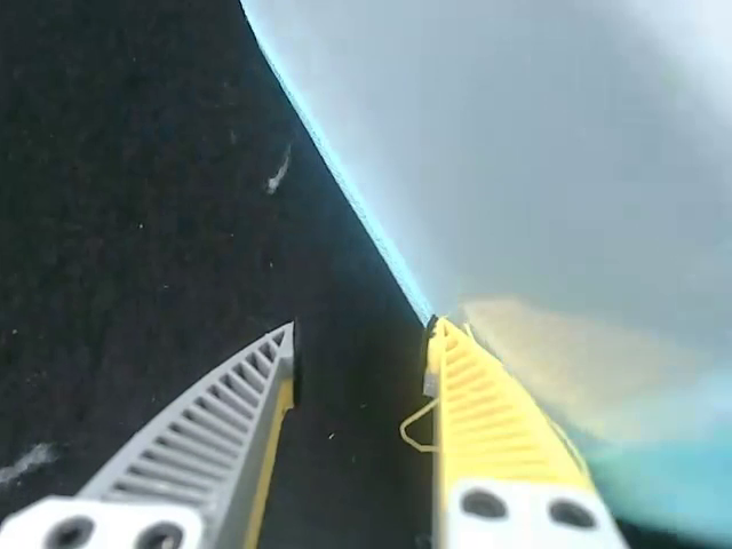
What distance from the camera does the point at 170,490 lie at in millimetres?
80

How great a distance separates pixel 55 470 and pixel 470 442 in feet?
0.451

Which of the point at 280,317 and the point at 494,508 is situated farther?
the point at 280,317

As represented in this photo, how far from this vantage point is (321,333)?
0.176 meters

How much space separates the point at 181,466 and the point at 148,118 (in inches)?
6.25

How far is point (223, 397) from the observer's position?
0.335 feet

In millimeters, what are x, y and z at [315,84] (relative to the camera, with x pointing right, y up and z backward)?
(-14, 69, -197)

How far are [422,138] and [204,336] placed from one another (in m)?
0.098

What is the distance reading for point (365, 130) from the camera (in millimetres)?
184

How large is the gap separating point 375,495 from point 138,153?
149 mm

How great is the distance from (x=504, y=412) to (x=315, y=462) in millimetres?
88

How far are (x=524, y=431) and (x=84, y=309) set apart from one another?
0.495ft

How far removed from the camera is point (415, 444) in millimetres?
165

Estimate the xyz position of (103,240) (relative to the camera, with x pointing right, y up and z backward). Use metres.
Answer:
(-0.089, 0.009, -0.187)

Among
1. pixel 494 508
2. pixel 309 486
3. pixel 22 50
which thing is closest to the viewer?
pixel 494 508

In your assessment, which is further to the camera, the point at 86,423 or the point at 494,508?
the point at 86,423

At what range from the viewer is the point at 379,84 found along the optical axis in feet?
0.596

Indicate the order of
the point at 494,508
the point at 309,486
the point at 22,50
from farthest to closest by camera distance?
the point at 22,50
the point at 309,486
the point at 494,508

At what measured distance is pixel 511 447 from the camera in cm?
8.5

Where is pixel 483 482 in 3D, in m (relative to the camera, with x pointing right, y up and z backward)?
(0.019, -0.031, -0.076)

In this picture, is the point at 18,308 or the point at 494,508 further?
the point at 18,308

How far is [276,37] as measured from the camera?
21.3 cm

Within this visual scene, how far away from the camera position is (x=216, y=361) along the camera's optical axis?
0.566ft
